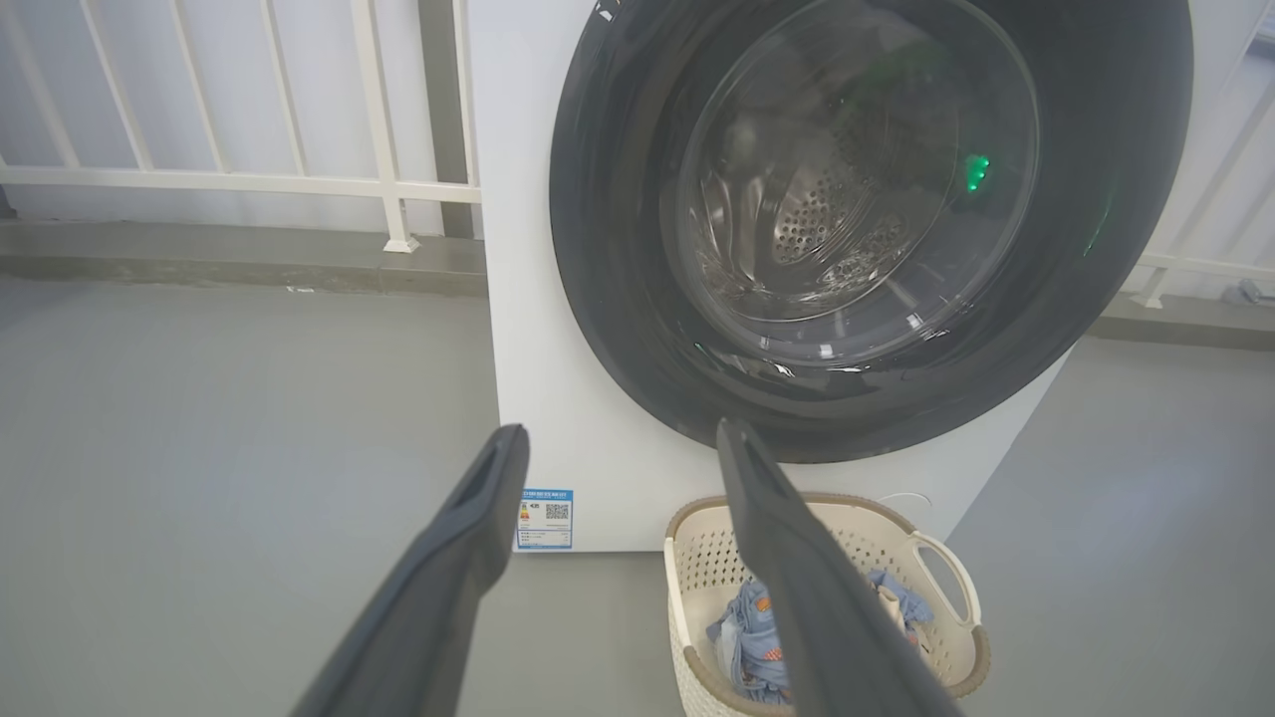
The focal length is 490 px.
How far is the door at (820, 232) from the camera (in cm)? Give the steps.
Real size ≈ 46.9 cm
Opposite edges: (552, 232), (1151, 232)
Size in the image = 1151 - 552 = 599 px
Depth = focal length × real size / size in the image = 490 × 46.9 / 599 = 38.4 cm
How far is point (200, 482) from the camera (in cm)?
65.6
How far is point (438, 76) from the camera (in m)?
1.002
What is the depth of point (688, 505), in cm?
52.9
